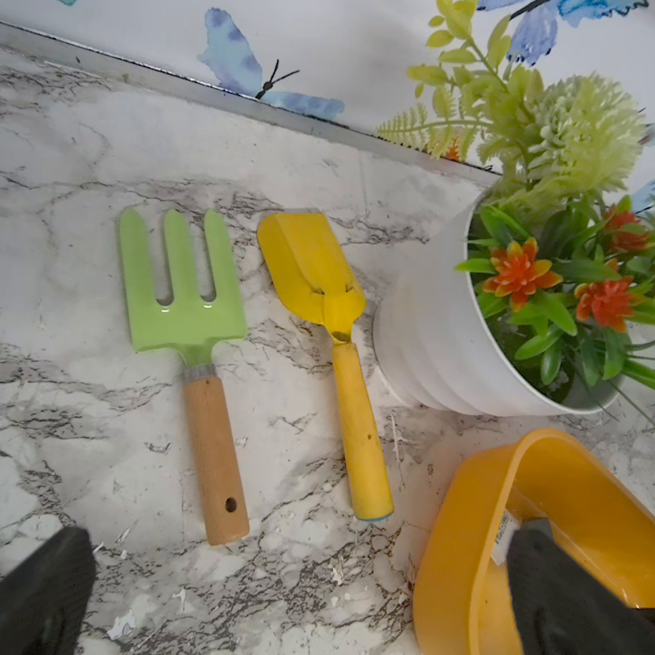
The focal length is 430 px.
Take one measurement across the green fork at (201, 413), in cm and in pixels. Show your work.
True size ≈ 18.9 cm
Opposite edges: (170, 211), (222, 544)
Size in pixels = √((222 − 170)² + (544 − 211)²) = 337 px
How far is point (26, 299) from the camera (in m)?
0.240
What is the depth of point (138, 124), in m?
0.303
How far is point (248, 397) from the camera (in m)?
0.276
